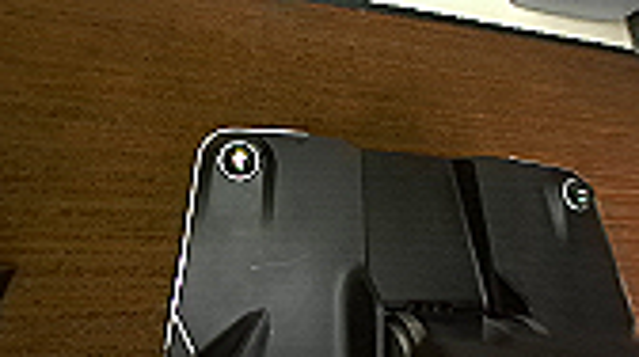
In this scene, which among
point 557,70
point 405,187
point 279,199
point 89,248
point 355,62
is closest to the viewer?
point 279,199

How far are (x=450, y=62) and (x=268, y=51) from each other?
48.9 centimetres

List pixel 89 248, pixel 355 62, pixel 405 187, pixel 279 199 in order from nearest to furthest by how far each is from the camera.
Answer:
pixel 279 199
pixel 405 187
pixel 89 248
pixel 355 62

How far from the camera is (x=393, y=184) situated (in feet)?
1.776

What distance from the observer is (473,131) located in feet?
2.971

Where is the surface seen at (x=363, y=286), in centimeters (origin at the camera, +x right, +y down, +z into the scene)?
(5.5, 13.5, 43.0)

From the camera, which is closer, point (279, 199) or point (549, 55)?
point (279, 199)

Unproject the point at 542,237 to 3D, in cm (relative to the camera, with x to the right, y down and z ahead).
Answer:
(34.0, 9.0, 52.6)

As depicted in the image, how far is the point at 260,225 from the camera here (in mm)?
438

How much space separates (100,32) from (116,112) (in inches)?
7.34

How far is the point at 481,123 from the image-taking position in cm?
91.7

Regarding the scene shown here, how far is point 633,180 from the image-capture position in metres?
0.963

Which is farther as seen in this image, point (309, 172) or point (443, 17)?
point (443, 17)

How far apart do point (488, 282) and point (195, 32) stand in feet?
2.504

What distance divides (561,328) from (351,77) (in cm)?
64.0

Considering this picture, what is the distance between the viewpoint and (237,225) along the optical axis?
0.433 metres

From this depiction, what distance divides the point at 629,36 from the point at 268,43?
102.6 cm

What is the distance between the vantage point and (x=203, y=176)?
1.450 ft

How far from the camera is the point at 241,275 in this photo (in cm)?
41.3

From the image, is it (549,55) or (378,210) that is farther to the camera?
(549,55)

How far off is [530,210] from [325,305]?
0.361 m

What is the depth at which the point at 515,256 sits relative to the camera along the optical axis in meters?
0.501

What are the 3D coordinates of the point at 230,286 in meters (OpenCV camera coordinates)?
(-0.105, 0.128, 0.407)
